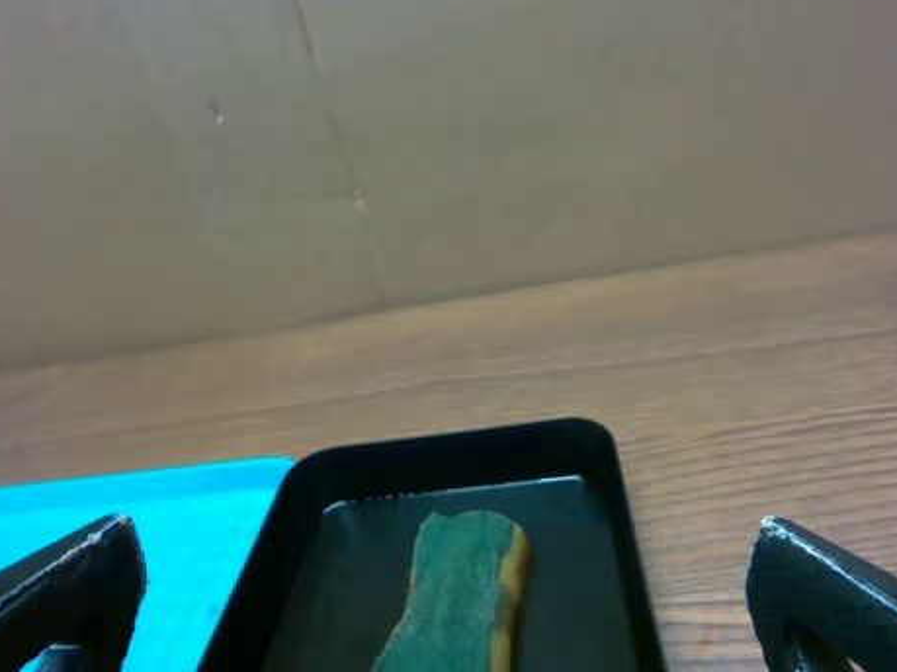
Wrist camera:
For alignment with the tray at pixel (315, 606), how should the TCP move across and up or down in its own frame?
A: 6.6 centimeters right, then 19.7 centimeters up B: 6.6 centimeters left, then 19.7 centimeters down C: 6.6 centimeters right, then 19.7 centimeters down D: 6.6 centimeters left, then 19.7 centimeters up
B: 6.6 centimeters left, then 19.7 centimeters down

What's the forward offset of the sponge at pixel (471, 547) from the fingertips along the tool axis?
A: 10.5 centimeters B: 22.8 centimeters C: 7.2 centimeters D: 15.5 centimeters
D: 15.5 centimeters

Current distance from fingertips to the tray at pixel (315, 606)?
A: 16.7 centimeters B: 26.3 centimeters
B: 26.3 centimeters

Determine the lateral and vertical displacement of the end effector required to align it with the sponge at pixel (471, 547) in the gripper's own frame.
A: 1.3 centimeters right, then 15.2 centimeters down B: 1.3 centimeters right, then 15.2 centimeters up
A: 1.3 centimeters right, then 15.2 centimeters down

